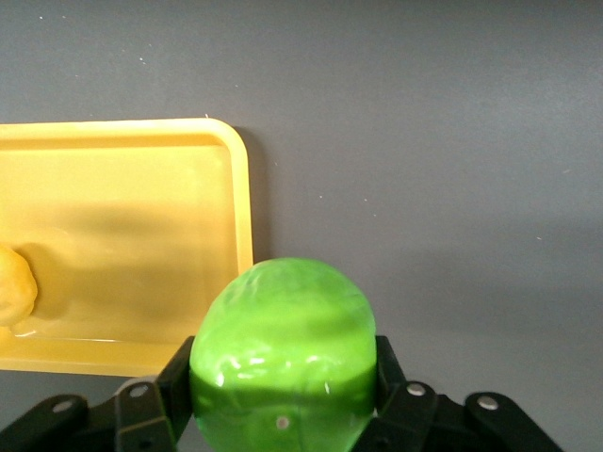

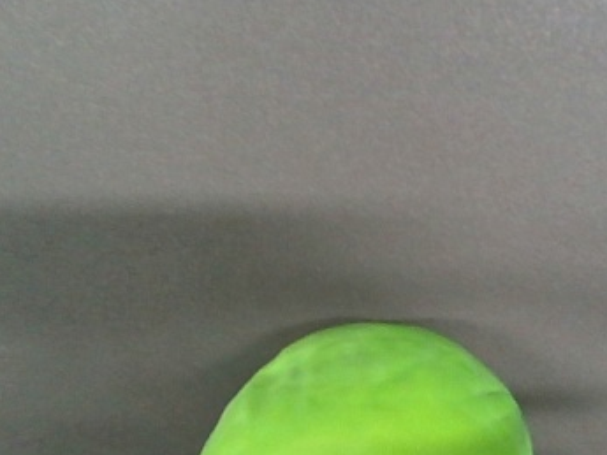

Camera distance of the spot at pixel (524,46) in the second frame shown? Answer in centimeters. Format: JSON {"value_cm": 15.5}
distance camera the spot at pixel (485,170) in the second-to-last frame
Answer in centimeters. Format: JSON {"value_cm": 33.5}
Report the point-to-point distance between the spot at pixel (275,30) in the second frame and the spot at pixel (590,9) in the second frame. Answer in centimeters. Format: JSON {"value_cm": 7.3}
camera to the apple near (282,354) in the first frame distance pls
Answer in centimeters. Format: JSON {"value_cm": 12.3}
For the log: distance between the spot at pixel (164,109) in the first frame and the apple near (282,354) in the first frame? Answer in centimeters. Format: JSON {"value_cm": 30.6}
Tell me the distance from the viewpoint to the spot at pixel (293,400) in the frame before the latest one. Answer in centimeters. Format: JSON {"value_cm": 12.2}
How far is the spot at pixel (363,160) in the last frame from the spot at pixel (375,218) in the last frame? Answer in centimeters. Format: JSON {"value_cm": 1.4}
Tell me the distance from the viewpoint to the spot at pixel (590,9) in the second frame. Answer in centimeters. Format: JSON {"value_cm": 15.2}
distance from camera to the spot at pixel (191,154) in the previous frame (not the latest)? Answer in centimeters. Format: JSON {"value_cm": 35.7}
